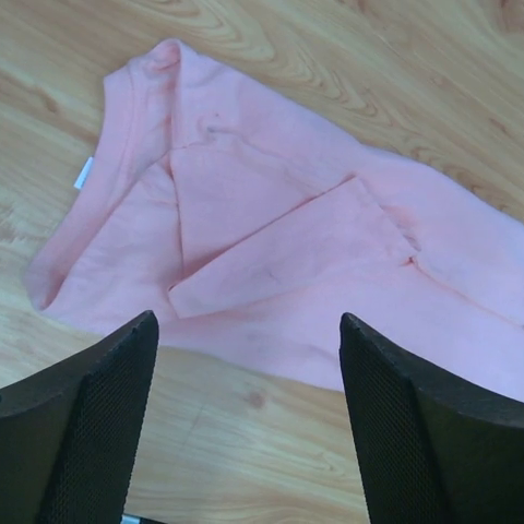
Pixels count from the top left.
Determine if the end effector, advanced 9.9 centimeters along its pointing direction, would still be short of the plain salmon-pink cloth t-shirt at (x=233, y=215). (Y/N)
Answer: Y.
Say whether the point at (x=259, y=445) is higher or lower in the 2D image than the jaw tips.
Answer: Lower.
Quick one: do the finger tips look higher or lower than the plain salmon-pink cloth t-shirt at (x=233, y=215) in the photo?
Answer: Lower.
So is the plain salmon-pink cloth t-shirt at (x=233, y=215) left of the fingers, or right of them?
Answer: Left.
